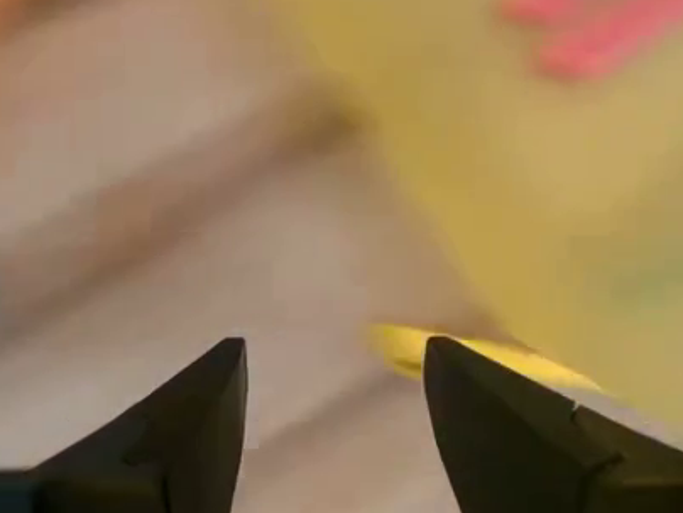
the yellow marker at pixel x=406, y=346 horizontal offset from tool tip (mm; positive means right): 29
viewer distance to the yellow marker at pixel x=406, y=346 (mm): 186
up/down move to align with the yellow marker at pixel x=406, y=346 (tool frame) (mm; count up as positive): -32
